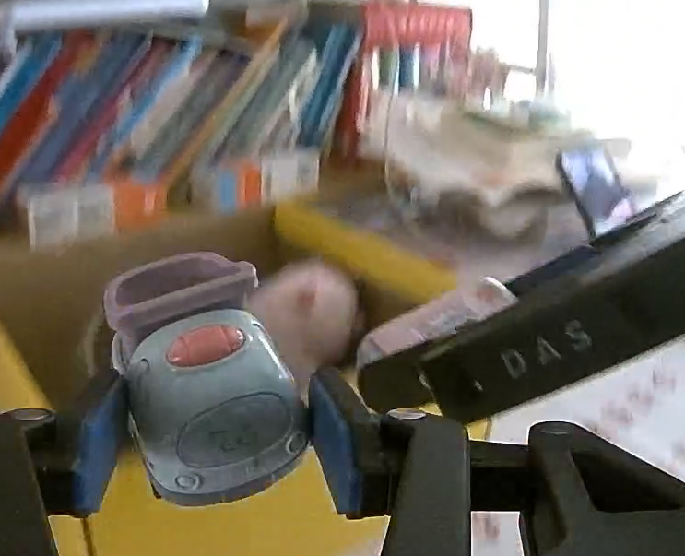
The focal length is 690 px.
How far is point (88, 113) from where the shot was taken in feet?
2.09

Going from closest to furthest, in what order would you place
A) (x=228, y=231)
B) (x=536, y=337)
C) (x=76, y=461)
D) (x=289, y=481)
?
(x=76, y=461) < (x=536, y=337) < (x=289, y=481) < (x=228, y=231)

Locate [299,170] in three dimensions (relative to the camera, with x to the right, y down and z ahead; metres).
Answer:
(-0.048, -0.121, 0.768)

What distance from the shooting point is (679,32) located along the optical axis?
5.988 feet

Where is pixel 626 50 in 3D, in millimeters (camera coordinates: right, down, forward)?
(771, -573, 1645)

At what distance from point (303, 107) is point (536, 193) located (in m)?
0.29

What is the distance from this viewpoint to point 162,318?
0.457 ft

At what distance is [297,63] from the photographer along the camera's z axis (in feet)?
2.55

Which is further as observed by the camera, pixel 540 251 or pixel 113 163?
pixel 540 251

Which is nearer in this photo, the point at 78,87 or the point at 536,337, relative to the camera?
the point at 536,337

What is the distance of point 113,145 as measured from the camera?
2.189 feet

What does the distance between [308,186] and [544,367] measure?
2.096 ft

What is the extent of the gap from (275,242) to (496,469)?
0.41 metres

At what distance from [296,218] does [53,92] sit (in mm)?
309

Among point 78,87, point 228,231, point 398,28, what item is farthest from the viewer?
point 398,28

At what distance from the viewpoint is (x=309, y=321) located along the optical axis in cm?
41.3

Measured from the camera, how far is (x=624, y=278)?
5.72 inches

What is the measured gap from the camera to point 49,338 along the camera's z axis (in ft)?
1.33

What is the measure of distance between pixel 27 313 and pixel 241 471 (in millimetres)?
310

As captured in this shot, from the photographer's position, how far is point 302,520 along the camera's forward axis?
0.983 ft

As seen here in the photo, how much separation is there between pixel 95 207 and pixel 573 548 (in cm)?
61.8

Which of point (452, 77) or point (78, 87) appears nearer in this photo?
point (78, 87)

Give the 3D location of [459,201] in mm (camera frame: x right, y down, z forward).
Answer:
(139, -88, 801)
